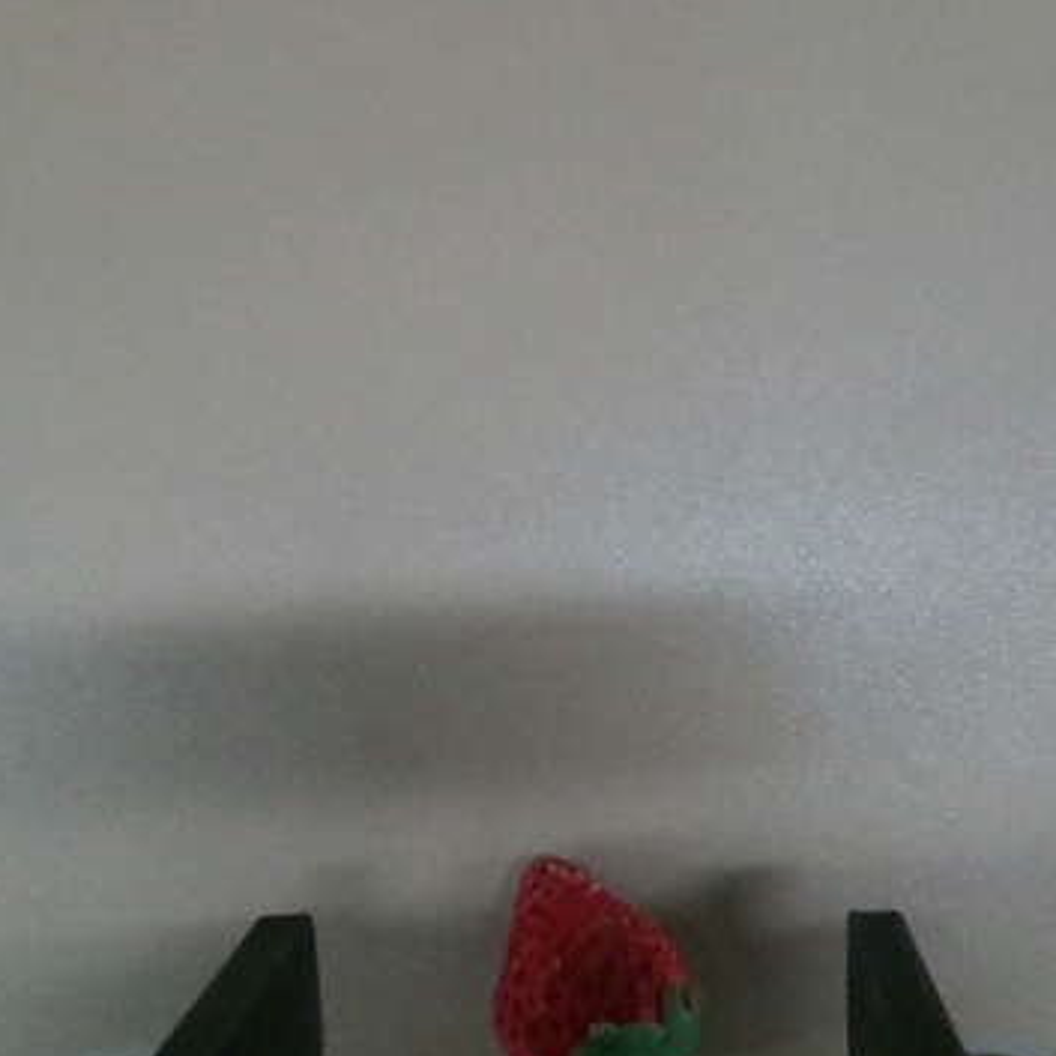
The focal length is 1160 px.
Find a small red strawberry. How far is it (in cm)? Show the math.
Location: (596, 1000)
Edges: (504, 1048), (654, 925)
Size in pixels = √((654 - 504)² + (1048 - 925)²) = 194 px
Actual size ≈ 2.8 cm
Distance = focal length × actual size / size in pixels = 1160 × 2.8 / 194 = 16.7 cm
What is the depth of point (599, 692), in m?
0.193
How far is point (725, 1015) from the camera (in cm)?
18.9
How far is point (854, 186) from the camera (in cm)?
20.2
